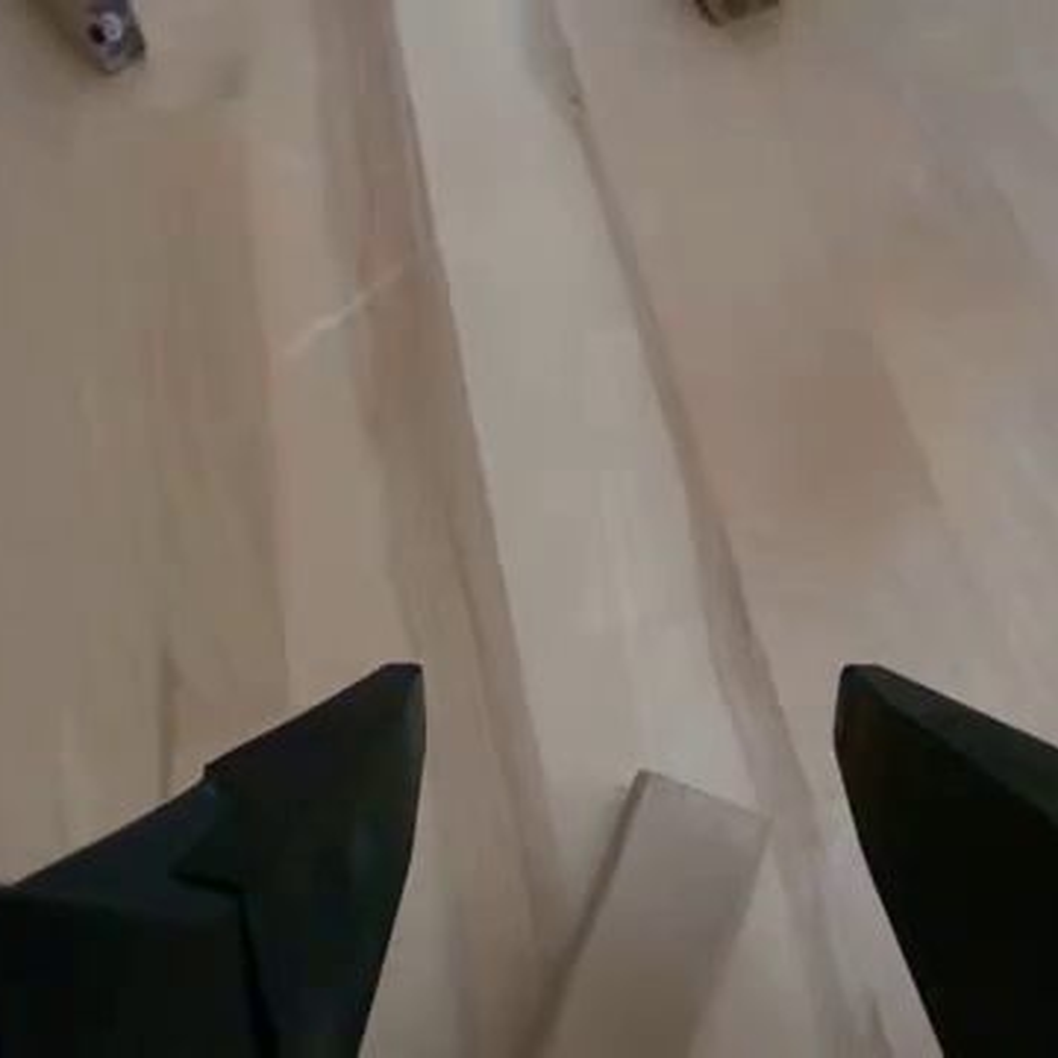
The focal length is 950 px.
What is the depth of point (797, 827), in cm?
17.2
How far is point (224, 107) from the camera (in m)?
0.268
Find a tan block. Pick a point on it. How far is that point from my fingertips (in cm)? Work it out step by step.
Where the fingertips would meet: at (645, 695), depth ≈ 10.9 cm
Tan block: at (653, 912), depth ≈ 16.7 cm
Forward = object depth - fingertip depth = 16.7 - 10.9 = 5.8 cm
Right of the fingertips ≈ 0.7 cm
Down from the fingertips ≈ 4.8 cm
Straight-line distance = √(forward² + right² + down²) = √(5.8² + 0.7² + 4.8²) = 7.6 cm
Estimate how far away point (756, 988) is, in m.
0.160
